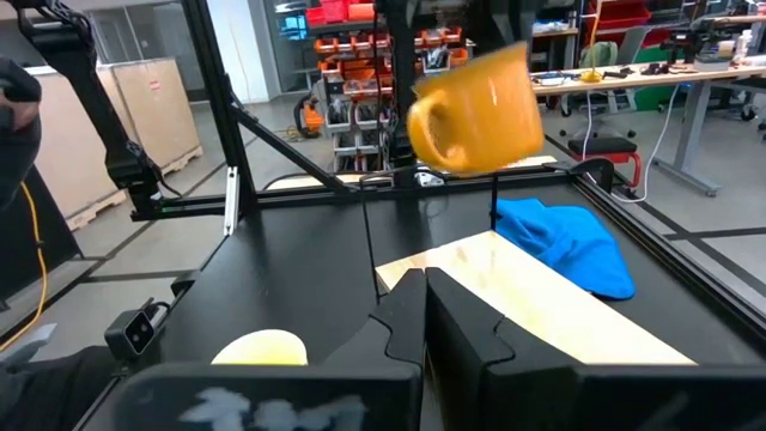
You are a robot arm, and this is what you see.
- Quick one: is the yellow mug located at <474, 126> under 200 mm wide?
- yep
